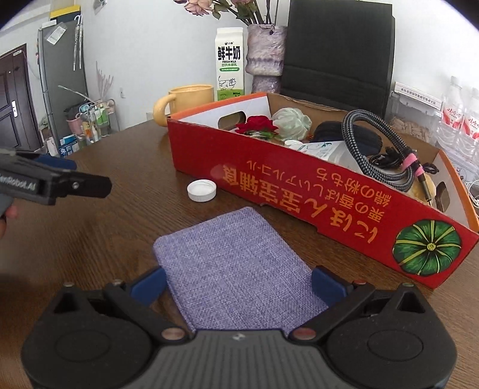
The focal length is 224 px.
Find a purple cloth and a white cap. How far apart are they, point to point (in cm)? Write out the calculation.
Purple cloth: at (237, 263), depth ≈ 16.2 cm
White cap: at (201, 190), depth ≈ 22.4 cm
Difference in the image plane ≈ 7.2 cm
Depth difference = 22.4 - 16.2 = 6.2 cm
Straight-line distance = sqrt(difference in the image plane^2 + depth difference^2) = sqrt(7.2^2 + 6.2^2) = 9.5 cm
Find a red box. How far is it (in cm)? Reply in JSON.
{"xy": [314, 191], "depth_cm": 16.7}
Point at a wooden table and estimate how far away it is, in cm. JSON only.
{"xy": [105, 245], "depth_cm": 17.6}
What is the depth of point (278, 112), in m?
0.331
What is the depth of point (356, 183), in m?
0.140
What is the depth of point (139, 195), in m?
0.234
